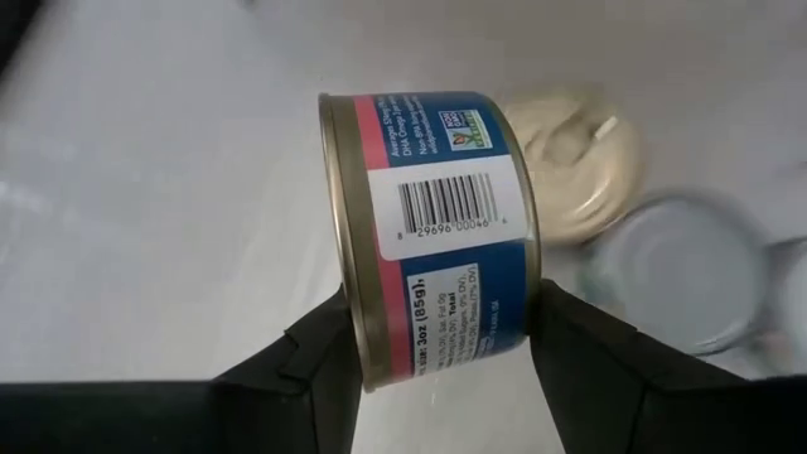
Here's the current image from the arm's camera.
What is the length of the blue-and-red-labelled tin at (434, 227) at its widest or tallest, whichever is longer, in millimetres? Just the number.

62

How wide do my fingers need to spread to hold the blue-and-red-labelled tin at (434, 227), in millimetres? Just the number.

40

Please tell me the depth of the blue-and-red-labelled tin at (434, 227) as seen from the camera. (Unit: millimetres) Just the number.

80

